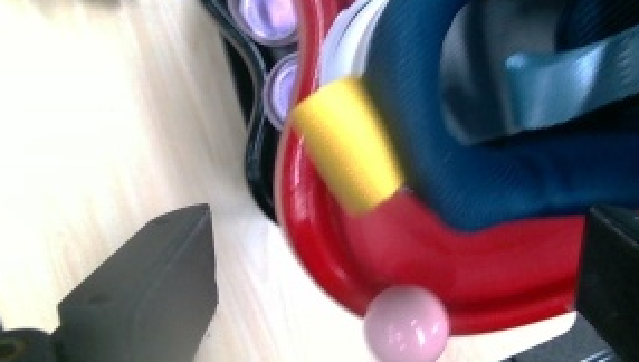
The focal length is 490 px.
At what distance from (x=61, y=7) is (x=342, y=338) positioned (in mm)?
422

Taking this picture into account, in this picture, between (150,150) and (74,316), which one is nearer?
(74,316)

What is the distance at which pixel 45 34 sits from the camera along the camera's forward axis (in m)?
0.45

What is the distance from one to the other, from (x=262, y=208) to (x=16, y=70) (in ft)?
0.84

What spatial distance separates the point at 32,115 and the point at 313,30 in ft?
1.23

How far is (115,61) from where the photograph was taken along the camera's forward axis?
1.528ft

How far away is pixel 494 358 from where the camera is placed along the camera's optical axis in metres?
0.57

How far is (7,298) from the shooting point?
46.5 cm

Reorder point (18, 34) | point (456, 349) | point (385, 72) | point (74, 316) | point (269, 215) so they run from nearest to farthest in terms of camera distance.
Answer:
1. point (74, 316)
2. point (385, 72)
3. point (269, 215)
4. point (18, 34)
5. point (456, 349)

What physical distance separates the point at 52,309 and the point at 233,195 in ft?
0.66

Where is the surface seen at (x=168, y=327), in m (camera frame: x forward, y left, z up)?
(0.077, 0.023, -0.023)

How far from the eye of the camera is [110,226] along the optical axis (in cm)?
47.7

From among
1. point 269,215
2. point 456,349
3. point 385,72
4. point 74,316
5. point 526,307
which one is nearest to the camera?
point 74,316

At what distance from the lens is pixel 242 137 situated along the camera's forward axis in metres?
0.49

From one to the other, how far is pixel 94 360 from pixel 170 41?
1.472 feet

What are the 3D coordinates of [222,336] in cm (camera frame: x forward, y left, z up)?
(50.4, 10.0, -16.1)

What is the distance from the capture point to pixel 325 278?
0.20 m

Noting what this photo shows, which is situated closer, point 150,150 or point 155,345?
point 155,345

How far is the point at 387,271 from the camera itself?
19.8cm

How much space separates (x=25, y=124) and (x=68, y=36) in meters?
0.09

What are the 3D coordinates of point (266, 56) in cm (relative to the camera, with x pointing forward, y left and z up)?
(38.0, 3.9, 9.5)

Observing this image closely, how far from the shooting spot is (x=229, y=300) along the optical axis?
50.3 centimetres

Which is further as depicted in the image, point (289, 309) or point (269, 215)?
point (289, 309)
